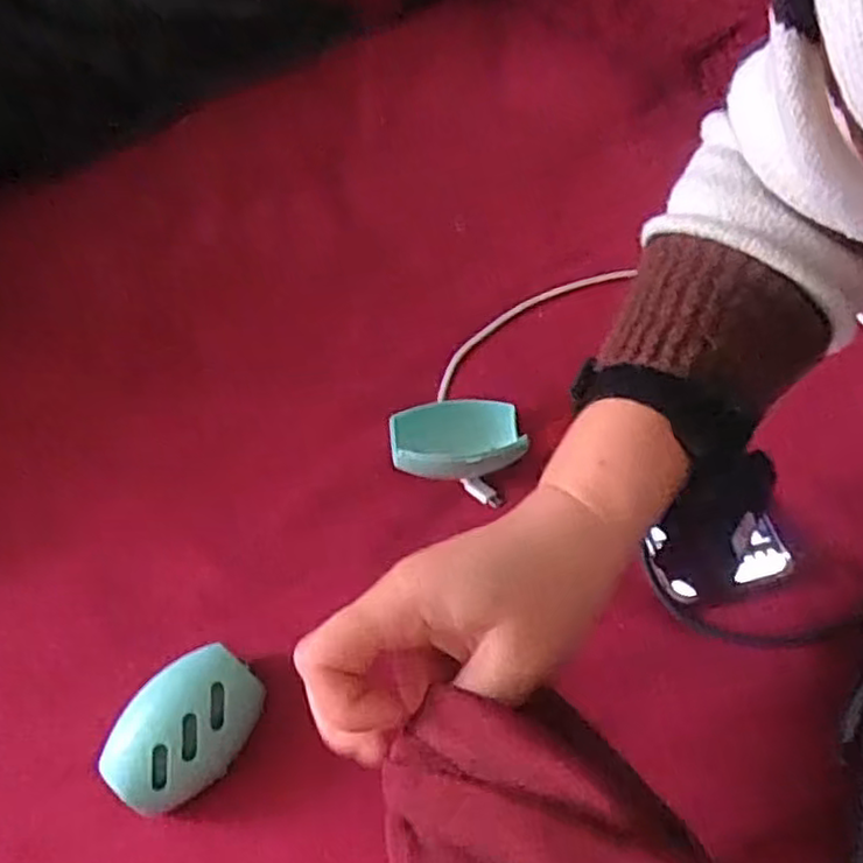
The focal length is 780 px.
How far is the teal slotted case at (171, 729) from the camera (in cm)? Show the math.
Edges: (241, 660), (121, 802)
True span ≈ 10.3 cm
Apparent span = sqrt((241 - 121)^2 + (802 - 660)^2) = 186 px
Distance = focal length * true span / apparent span = 780 * 10.3 / 186 = 43.2 cm
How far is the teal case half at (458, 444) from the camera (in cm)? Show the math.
Edges: (391, 452), (527, 437)
True span ≈ 9.1 cm
Apparent span = sqrt((527 - 391)^2 + (452 - 437)^2) = 137 px
Distance = focal length * true span / apparent span = 780 * 9.1 / 137 = 51.8 cm
